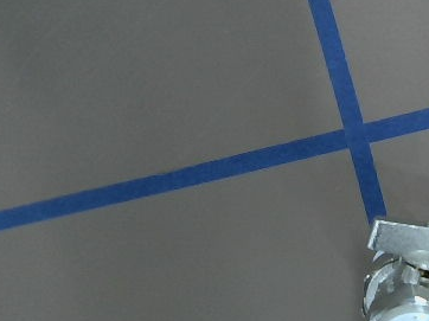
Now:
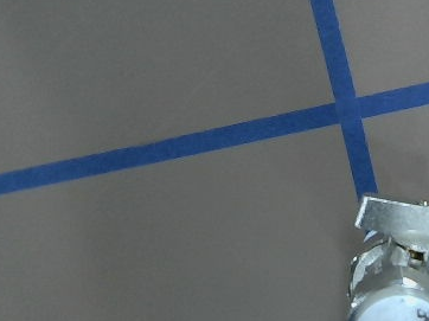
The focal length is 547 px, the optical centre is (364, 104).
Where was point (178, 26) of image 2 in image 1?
[194, 62]
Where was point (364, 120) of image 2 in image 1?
[371, 144]
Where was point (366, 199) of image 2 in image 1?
[378, 222]
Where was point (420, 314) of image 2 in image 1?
out of view
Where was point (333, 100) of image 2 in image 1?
[342, 126]
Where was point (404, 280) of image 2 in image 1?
[416, 298]
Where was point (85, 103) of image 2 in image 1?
[108, 136]
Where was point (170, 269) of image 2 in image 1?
[191, 290]
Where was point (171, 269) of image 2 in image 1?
[192, 290]
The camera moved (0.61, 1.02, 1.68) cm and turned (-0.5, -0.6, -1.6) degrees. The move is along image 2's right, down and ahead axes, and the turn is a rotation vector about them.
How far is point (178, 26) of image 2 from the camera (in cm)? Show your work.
Same point in image 1: (194, 62)
Lens distortion: small
Without the rotation = (194, 62) rotated by (0.5, 0.6, 1.6) degrees = (201, 53)
Disparity in y = 53 - 26 = 27 px
Pixels from centre = 53 - 104 = -51 px
Depth = (focal length * move down - pixels from centre * move ahead) / disparity = (547 * 1.02 - (-51) * 1.68) / 27 = (557.94 - (-85.68)) / 27 = 643.62 / 27 = 23.8 cm
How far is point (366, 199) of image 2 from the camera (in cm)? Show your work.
Same point in image 1: (378, 222)
Lens distortion: small
Without the rotation = (378, 222) rotated by (0.5, 0.6, 1.6) degrees = (380, 217)
Disparity in y = 217 - 199 = 18 px
Pixels from centre = 217 - 104 = 113 px
Depth = (focal length * move down - pixels from centre * move ahead) / disparity = (547 * 1.02 - 113 * 1.68) / 18 = (557.94 - 189.84) / 18 = 368.1 / 18 = 20.5 cm
